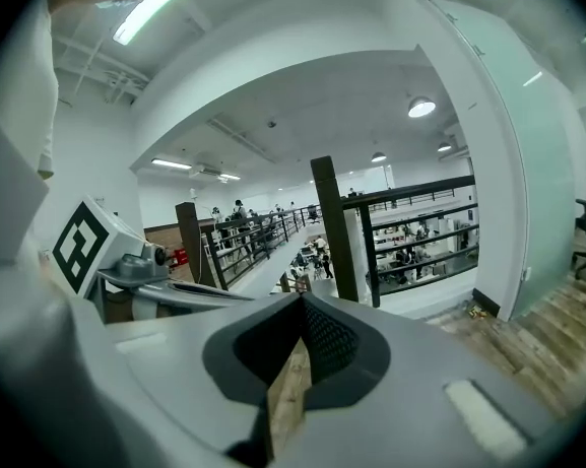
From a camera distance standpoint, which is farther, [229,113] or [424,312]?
[229,113]

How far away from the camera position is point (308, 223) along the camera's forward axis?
6930mm

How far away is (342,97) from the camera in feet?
8.697

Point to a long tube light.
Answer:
(152, 8)

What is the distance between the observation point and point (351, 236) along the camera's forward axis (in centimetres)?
107.3

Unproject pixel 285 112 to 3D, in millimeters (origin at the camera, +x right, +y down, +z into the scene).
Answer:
(-213, -2958, 3085)

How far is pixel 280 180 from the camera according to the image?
6.055 m

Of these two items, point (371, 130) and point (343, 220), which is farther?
point (371, 130)

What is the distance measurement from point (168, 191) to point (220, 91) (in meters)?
4.617

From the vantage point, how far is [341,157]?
16.529 ft

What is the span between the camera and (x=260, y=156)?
5173mm

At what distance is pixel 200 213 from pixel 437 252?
27.950 feet

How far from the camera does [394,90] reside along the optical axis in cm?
221.2

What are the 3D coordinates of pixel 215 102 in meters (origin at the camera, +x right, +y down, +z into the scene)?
(-0.768, -1.238, 1.085)

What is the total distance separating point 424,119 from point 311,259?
263.63 inches

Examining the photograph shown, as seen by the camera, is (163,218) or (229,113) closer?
(229,113)

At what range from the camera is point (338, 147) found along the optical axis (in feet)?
16.103

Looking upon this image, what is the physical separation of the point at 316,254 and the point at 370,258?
5865 millimetres
